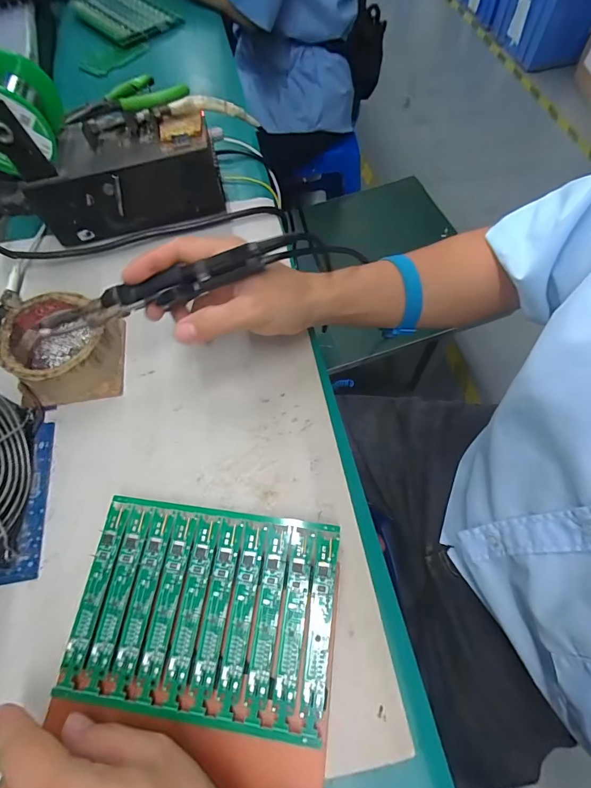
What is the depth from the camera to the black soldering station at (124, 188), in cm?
39.9
